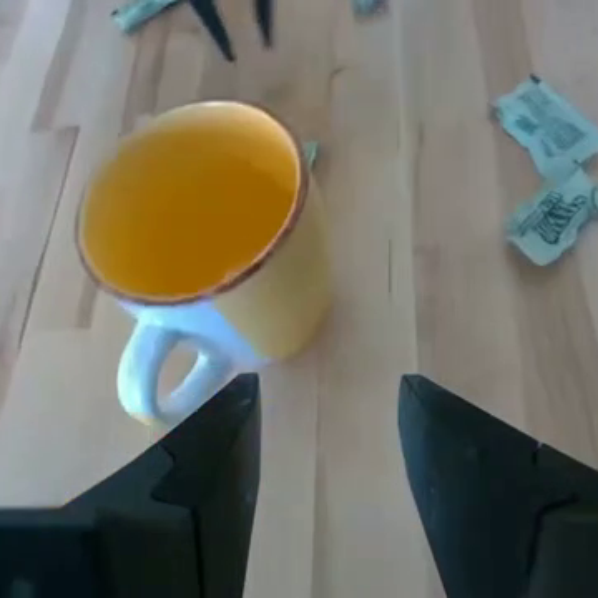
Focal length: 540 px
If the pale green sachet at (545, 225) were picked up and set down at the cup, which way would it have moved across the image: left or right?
left
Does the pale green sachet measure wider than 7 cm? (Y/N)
N
